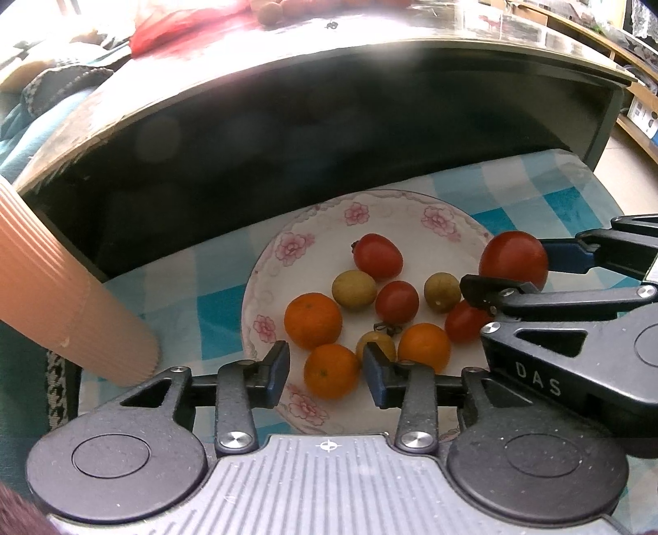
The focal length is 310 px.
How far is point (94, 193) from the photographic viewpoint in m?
0.169

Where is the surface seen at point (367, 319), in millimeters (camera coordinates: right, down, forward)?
(25, 26, 194)

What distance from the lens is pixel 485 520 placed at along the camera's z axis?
37mm

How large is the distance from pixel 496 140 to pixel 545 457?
27.4 centimetres

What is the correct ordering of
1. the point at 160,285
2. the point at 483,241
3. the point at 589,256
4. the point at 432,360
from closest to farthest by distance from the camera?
the point at 589,256 < the point at 432,360 < the point at 483,241 < the point at 160,285

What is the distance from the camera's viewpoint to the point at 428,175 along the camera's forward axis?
0.835 ft

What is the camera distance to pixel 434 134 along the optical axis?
21.6 cm

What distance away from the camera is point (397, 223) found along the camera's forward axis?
0.220 meters

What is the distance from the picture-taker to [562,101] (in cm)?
20.0

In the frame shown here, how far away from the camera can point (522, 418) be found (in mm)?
62

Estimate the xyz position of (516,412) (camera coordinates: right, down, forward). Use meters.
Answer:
(0.051, 0.036, 0.066)

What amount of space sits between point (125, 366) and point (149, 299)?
0.241ft

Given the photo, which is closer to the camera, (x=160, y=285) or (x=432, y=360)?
(x=432, y=360)

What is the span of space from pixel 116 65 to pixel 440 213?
61.4cm

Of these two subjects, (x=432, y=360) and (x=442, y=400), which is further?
(x=432, y=360)

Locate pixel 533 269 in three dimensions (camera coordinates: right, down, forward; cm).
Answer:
(10.2, -0.4, 12.9)

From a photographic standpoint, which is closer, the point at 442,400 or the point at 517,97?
the point at 442,400

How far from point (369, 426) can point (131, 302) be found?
0.708 feet

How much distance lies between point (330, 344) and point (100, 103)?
11.09 inches

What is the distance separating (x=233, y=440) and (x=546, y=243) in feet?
0.552

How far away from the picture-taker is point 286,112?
17.2cm

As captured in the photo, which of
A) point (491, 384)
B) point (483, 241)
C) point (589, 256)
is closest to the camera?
point (491, 384)

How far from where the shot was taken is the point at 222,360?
0.639 ft
